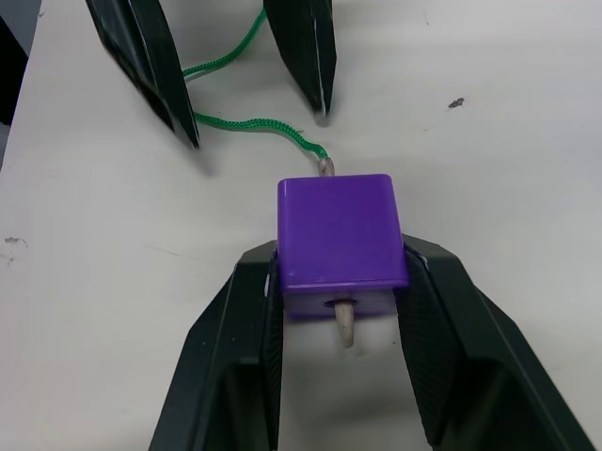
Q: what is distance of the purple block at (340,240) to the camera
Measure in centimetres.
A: Roughly 8.5 centimetres
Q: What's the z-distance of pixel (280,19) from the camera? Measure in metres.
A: Roughly 0.133 metres
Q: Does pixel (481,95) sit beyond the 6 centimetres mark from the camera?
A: Yes
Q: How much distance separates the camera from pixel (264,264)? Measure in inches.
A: Roughly 3.1 inches
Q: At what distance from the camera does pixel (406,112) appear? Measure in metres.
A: Roughly 0.140 metres
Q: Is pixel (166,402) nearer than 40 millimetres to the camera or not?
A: No
